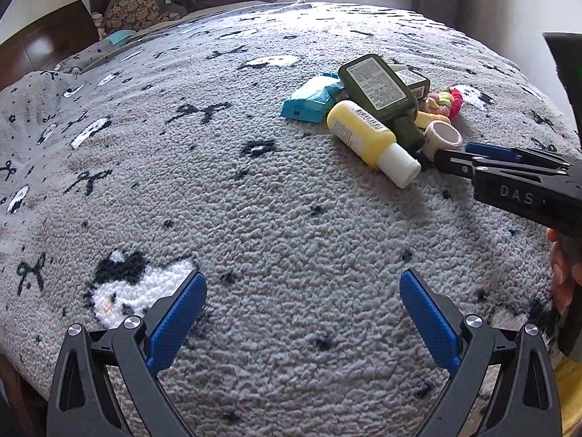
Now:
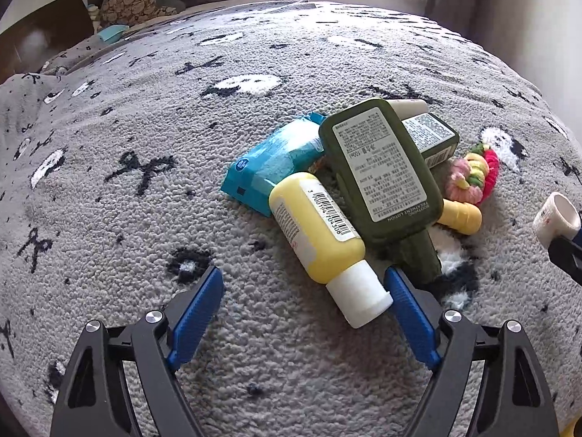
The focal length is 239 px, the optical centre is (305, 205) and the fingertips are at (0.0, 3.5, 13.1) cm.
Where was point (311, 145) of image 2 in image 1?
[335, 85]
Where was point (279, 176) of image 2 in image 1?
[323, 99]
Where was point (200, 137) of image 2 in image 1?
[247, 91]
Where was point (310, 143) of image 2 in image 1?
[334, 84]
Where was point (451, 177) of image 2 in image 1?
[425, 101]
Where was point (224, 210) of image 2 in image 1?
[278, 121]
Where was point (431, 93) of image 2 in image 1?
[412, 64]
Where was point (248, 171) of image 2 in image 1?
[300, 100]
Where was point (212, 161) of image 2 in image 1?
[261, 101]
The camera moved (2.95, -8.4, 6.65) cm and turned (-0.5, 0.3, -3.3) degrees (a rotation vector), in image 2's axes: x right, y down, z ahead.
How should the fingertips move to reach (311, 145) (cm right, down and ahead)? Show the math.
Match in image 1: (335, 85)
Lens distortion: too large to triangulate
Depth: about 15.0 cm
Right of the camera = (x - centre x) * depth / focal length = (311 - 305) * 15.0 / 239 = 0.4 cm
Down from the camera = (y - centre y) * depth / focal length = (145 - 205) * 15.0 / 239 = -3.8 cm
Offset = (right, down, depth) - fingertips = (0.4, -3.8, 15.0) - (0.0, 3.5, 13.1) = (0.4, -7.3, 1.9) cm
Between the fingers? no
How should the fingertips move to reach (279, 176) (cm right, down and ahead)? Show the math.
Match in image 1: (323, 99)
Lens distortion: too large to triangulate
Depth: about 13.7 cm
Right of the camera = (x - centre x) * depth / focal length = (279 - 305) * 13.7 / 239 = -1.5 cm
Down from the camera = (y - centre y) * depth / focal length = (176 - 205) * 13.7 / 239 = -1.7 cm
Offset = (right, down, depth) - fingertips = (-1.5, -1.7, 13.7) - (0.0, 3.5, 13.1) = (-1.5, -5.2, 0.6) cm
Between the fingers? no
